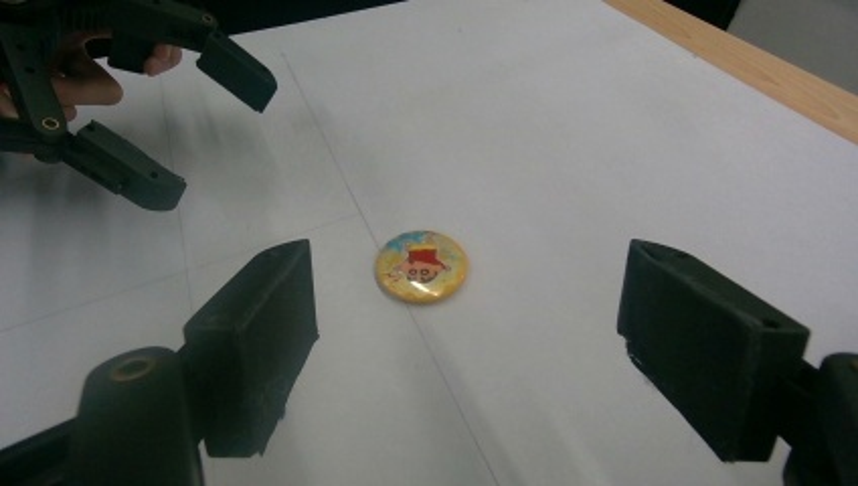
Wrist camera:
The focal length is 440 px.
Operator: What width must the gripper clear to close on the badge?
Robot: 43 millimeters
